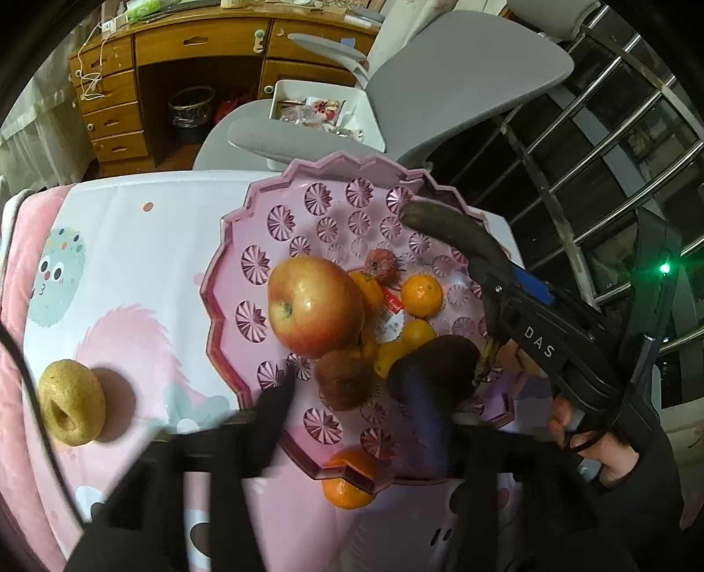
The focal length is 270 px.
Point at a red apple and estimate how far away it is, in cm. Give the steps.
Position in the image: (315, 306)
Edges: (314, 258), (317, 358)
Span in the image = sqrt((317 - 314)^2 + (358 - 258)^2) = 100 px
Physical span ≈ 6.1 cm
Depth = focal length * physical span / span in the image = 270 * 6.1 / 100 = 16.5 cm
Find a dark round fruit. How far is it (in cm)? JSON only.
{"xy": [444, 356], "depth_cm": 17.7}
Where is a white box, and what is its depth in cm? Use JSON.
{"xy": [316, 105], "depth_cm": 57.8}
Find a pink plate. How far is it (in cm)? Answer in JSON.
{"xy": [229, 246], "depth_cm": 16.2}
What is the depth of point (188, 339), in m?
0.191
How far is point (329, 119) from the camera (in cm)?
58.9
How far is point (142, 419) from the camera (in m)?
0.154
